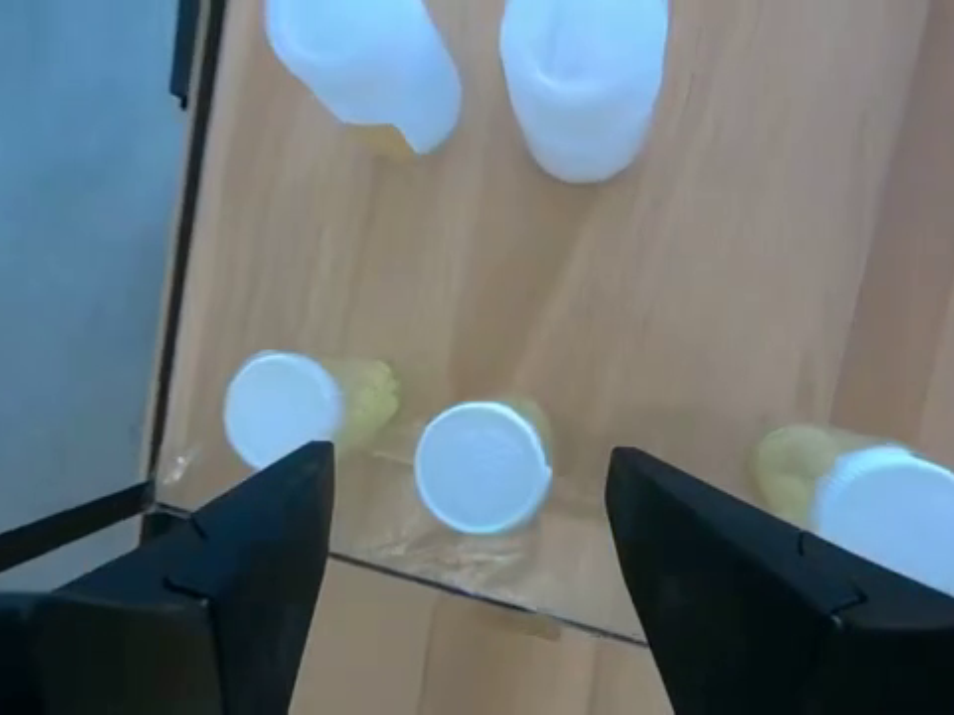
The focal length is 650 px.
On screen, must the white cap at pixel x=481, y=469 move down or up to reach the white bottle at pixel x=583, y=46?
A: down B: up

B

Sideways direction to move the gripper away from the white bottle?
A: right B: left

B

